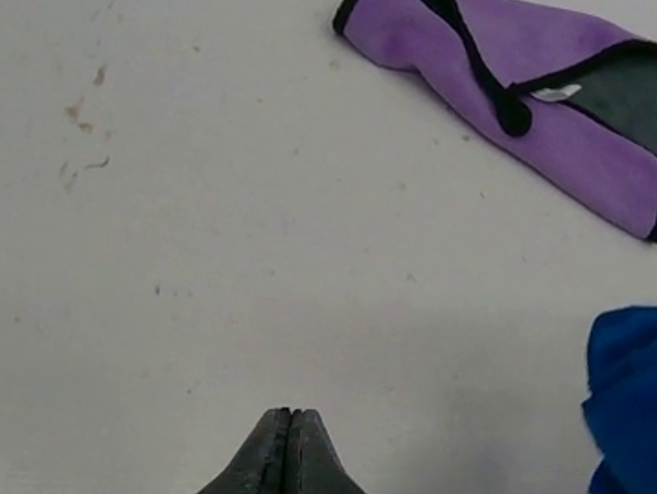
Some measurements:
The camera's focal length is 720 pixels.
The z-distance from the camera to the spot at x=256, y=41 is 52.0 centimetres.
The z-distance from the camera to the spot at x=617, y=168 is 53.4 centimetres.
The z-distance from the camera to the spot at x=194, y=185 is 45.6 centimetres.
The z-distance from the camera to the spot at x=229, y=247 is 44.2 centimetres.
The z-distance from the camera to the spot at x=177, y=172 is 45.8 centimetres.
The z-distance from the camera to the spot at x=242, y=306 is 42.7 centimetres.
